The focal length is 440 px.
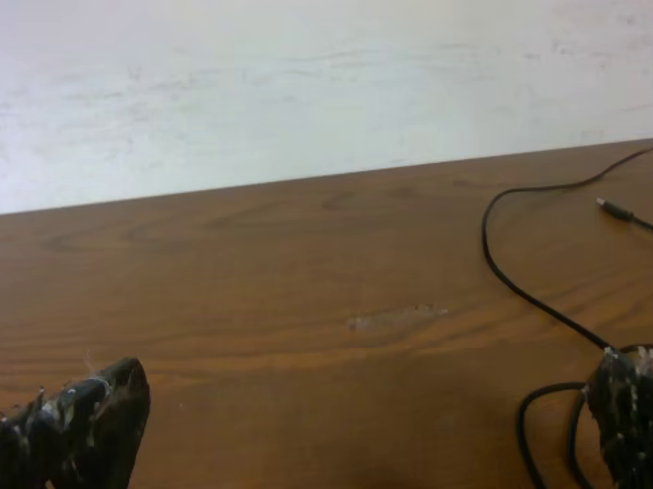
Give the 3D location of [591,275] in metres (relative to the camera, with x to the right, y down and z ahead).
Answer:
(0.234, 0.027, 0.371)

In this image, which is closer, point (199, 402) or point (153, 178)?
point (199, 402)

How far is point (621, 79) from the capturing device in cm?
55.4

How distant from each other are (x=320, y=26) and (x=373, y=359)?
0.393 meters

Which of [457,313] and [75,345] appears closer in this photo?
[457,313]

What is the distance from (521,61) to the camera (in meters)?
0.541

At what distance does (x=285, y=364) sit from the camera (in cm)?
33.5

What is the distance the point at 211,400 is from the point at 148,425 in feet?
0.138

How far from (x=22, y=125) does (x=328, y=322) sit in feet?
1.558

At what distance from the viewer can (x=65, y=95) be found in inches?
21.73

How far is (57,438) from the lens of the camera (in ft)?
0.233

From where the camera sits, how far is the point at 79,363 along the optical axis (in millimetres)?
368

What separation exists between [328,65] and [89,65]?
0.279m

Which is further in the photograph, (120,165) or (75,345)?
(120,165)

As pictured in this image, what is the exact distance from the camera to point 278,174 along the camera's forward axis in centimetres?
61.4

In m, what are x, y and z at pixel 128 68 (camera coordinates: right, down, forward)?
(-0.232, -0.208, 0.537)

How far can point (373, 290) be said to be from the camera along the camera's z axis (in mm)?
396
